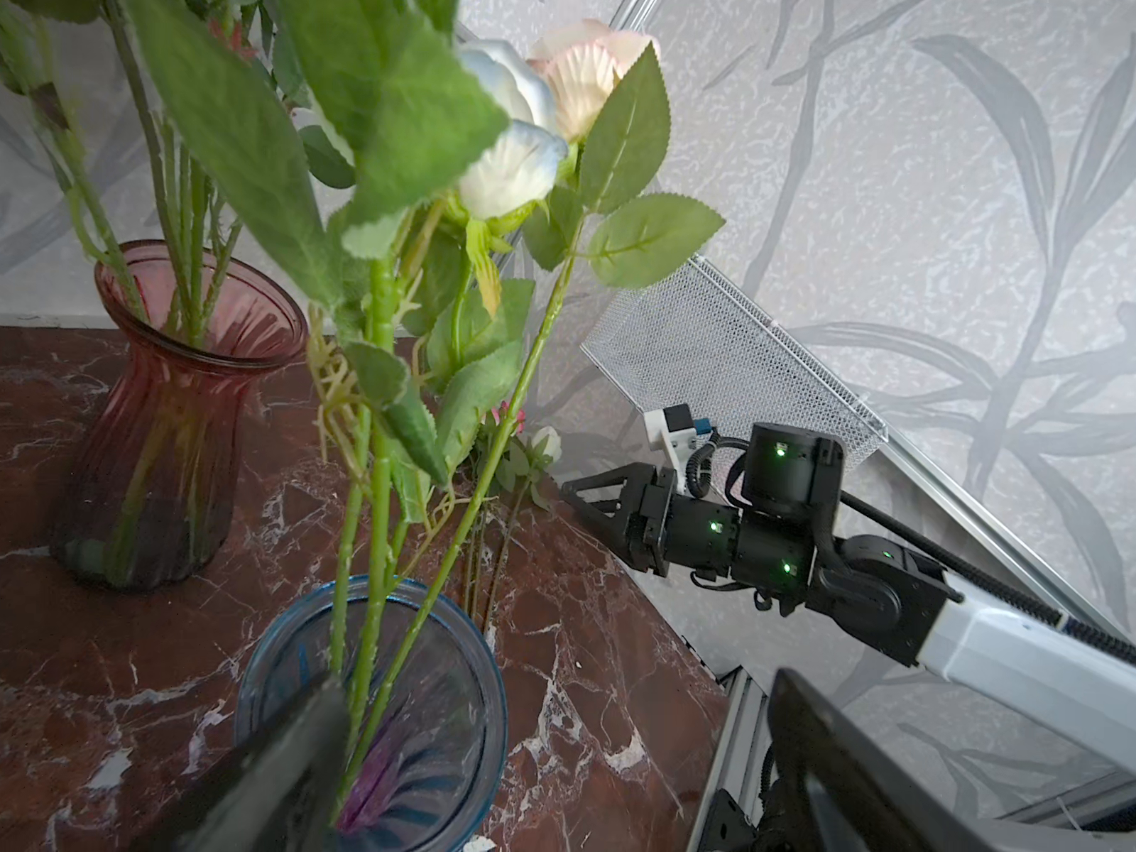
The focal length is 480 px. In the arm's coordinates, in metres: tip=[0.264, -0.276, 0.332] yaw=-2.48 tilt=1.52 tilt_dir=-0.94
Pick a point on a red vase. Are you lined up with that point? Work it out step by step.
Red vase: at (144, 510)
Where the gripper would land, going straight down: below the picture
Error right in the picture ~ -0.159 m
Error up in the picture ~ 0.185 m
Picture right, in the arm's axes = (cos(yaw), sin(yaw)) = (cos(-2.48), sin(-2.48)) = (-0.789, -0.614)
Picture up, in the arm's axes = (-sin(yaw), cos(yaw)) = (0.614, -0.789)
Move = error right * picture right + error up * picture up = -0.159 * (-0.789, -0.614) + 0.185 * (0.614, -0.789) = (0.239, -0.048) m
New position = tip + move = (0.264, -0.276) + (0.239, -0.048) = (0.503, -0.324) m
Length of the move = sqrt(0.239**2 + (-0.048)**2) = 0.244 m
Lined up (within 0.02 m)? 0.244 >= 0.02, so no
